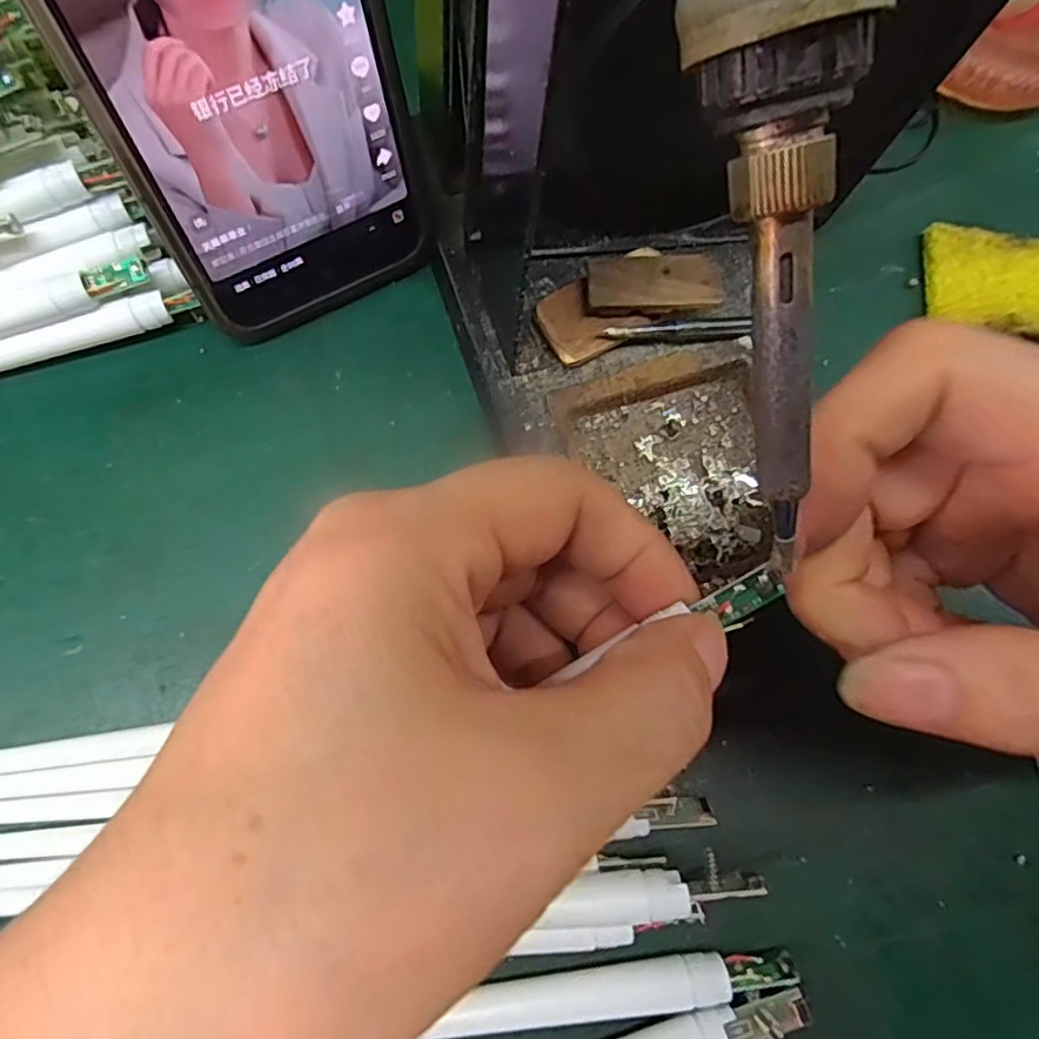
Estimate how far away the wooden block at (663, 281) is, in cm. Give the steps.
Edges: (584, 286), (723, 282)
Real span ≈ 4.3 cm
Apparent span = √((723 − 584)² + (286 − 282)²) = 139 px
Focal length ≈ 650 px
Depth = focal length × real span ÷ apparent span = 650 × 4.3 ÷ 139 = 20.1 cm
